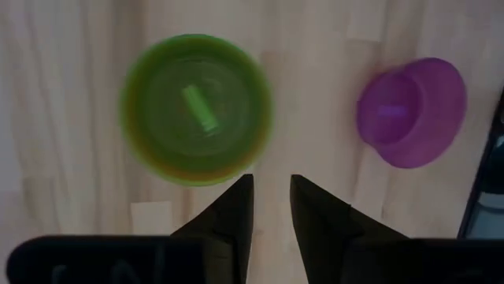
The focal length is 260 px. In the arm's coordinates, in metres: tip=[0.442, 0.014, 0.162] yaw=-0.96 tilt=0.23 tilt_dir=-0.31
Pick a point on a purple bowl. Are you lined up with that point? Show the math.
Purple bowl: at (412, 105)
Where the gripper would land: (237, 135)
Gap right in the image ~ 0.216 m
Gap up in the image ~ 0.024 m
Image right, in the arm's axes = (cos(yaw), sin(yaw)) = (cos(-0.96), sin(-0.96)) = (0.574, -0.819)
Image up, in the arm's axes = (-sin(yaw), cos(yaw)) = (0.819, 0.574)
Move = gap right * image right + gap up * image up = 0.216 * (0.574, -0.819) + 0.024 * (0.819, 0.574) = (0.144, -0.163) m
Target = tip + move = (0.442, 0.014) + (0.144, -0.163) = (0.586, -0.149) m
Distance to move = sqrt(0.144**2 + (-0.163)**2) = 0.217 m
Lined up (within 0.02 m)? 0.217 >= 0.02, so no
